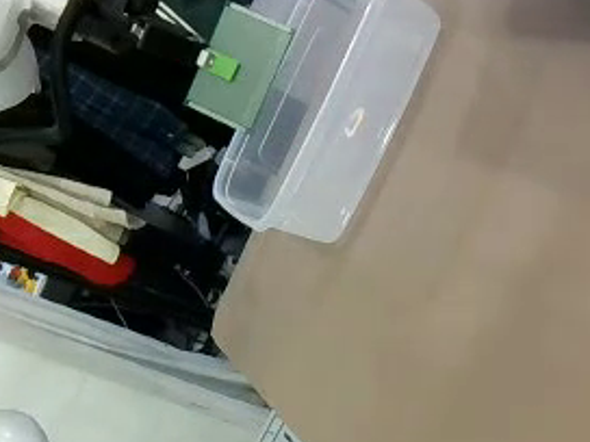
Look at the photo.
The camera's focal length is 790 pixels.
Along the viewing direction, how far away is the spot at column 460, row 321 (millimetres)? Around 661 mm
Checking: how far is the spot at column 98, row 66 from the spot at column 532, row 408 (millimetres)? Around 1570 mm
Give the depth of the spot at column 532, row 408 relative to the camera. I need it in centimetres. Around 55.2 cm
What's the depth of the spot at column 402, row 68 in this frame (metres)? Around 0.847 m
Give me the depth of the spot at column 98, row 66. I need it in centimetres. Around 187.8 cm
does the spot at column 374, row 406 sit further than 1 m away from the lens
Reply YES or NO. NO
